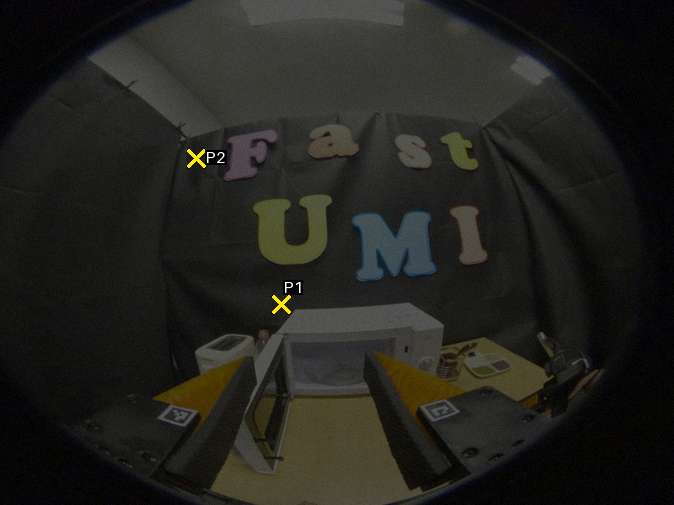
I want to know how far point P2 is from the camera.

approx. 1006 millimeters

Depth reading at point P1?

approx. 904 millimeters

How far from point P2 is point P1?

approx. 1058 millimeters

